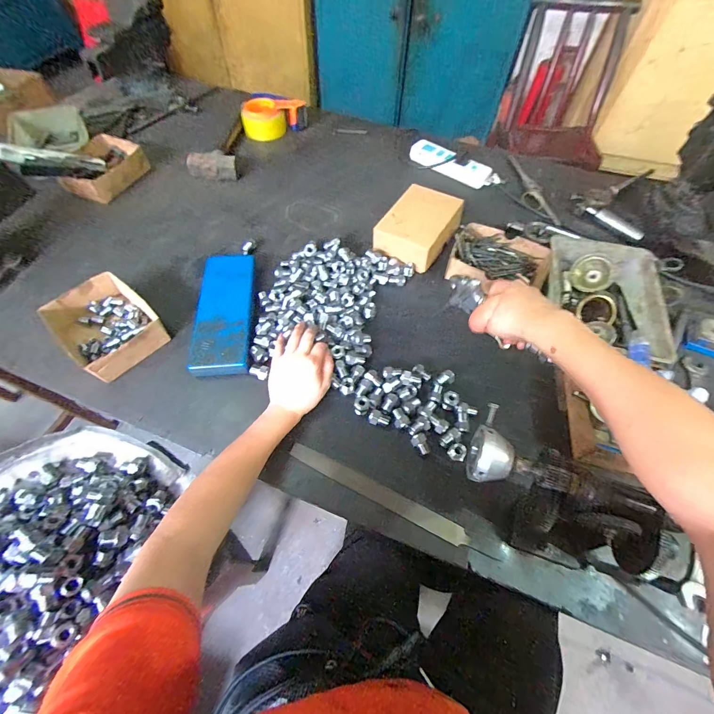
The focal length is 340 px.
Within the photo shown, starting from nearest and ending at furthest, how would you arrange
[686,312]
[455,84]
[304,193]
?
1. [686,312]
2. [304,193]
3. [455,84]

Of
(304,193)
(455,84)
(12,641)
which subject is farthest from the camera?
(455,84)

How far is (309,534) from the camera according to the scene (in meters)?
0.959

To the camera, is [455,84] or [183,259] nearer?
[183,259]

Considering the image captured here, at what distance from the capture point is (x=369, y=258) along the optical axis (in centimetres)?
66.6

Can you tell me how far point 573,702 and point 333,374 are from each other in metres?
1.035

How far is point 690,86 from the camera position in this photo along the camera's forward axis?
1.445m

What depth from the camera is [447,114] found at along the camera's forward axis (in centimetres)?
203.6

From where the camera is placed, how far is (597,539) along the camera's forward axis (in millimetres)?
427

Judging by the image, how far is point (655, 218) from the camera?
30.77 inches

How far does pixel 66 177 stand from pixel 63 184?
1.7cm

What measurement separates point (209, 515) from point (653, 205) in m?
1.087

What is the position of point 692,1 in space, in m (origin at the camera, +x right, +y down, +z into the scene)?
(1.241, -1.316, 1.265)

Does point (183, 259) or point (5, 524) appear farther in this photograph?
point (183, 259)

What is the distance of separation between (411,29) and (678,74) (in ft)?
4.026

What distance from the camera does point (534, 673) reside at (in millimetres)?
453

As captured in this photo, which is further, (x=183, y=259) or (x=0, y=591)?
(x=183, y=259)

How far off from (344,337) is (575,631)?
3.242 feet

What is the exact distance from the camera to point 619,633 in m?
0.399

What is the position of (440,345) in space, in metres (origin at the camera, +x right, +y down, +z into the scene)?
(0.143, -0.020, 0.583)

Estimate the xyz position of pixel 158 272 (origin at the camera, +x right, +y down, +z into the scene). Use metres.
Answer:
(-0.402, -0.170, 0.692)

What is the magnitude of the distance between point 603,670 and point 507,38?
2554mm

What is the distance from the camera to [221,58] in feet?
7.088
